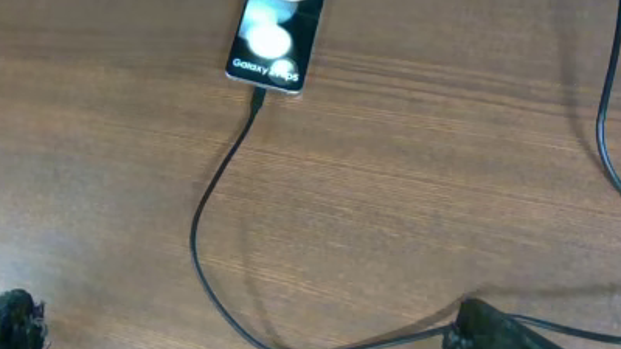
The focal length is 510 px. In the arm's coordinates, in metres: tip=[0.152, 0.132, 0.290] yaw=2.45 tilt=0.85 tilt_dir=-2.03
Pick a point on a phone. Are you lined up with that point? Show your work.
Phone: at (281, 11)
Going straight down, the gripper lands at: (354, 337)
Offset right in the image ~ -0.047 m
Offset up in the image ~ 0.288 m
Image right, in the arm's axes = (cos(yaw), sin(yaw)) = (cos(2.45), sin(2.45)) = (-0.770, 0.638)
Image up, in the arm's axes = (-sin(yaw), cos(yaw)) = (-0.638, -0.770)
Move = offset right * image right + offset up * image up = -0.047 * (-0.770, 0.638) + 0.288 * (-0.638, -0.770) = (-0.148, -0.252) m
New position = tip + move = (0.152, 0.132) + (-0.148, -0.252) = (0.004, -0.120) m
Distance to move = sqrt((-0.148)**2 + (-0.252)**2) = 0.292 m
Lined up (within 0.02 m)? 0.292 >= 0.02, so no
